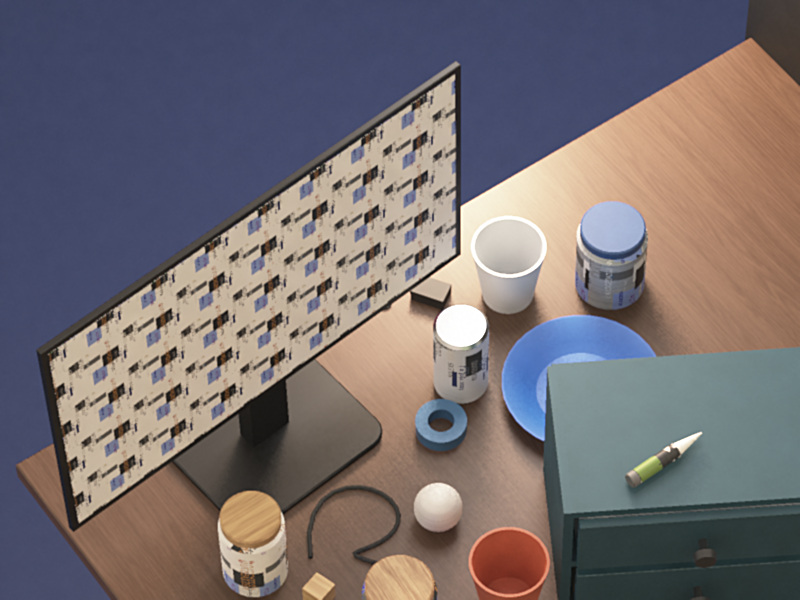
(1) Next: depth of the point at (115, 31) minus depth of the can @ (460, 353). (Unit: m)
Solution: 1.55 m
(2) How far does the point at (598, 204) lie from the point of view of this shot in m?
Solution: 4.07 m
(3) Report the depth value at the point at (306, 586). (Unit: m)
Solution: 3.88 m
(4) Distance of the monitor @ (260, 323) from the lens in m?
Solution: 3.80 m
(5) Tell me the distance from the viewpoint to the marker @ (658, 461). (Unit: m)
Solution: 3.72 m
(6) Please report the distance between the lens and the cup @ (509, 565). (Unit: m)
Solution: 3.90 m
(7) What's the camera's distance to the point at (455, 173) in m?
Solution: 3.89 m
